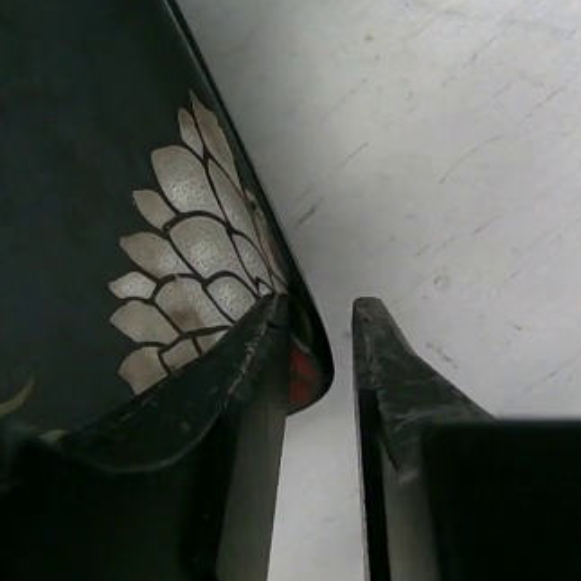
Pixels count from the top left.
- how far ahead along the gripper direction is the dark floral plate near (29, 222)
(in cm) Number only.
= 4.4
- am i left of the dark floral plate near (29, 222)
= No
